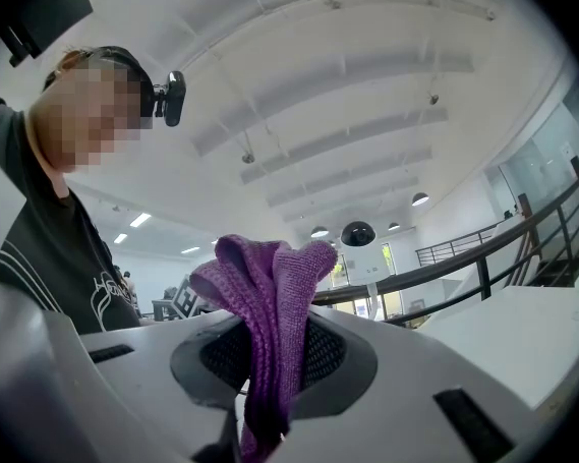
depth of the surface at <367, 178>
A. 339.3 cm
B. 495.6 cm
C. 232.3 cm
B

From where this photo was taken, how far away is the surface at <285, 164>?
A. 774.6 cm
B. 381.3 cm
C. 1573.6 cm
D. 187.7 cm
B

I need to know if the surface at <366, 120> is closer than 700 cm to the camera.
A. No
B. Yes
B

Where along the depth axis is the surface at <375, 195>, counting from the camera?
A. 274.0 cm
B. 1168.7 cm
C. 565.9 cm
C

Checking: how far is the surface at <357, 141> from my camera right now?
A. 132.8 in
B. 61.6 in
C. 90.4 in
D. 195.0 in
A

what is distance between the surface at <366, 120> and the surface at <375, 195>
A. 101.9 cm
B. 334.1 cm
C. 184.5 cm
B

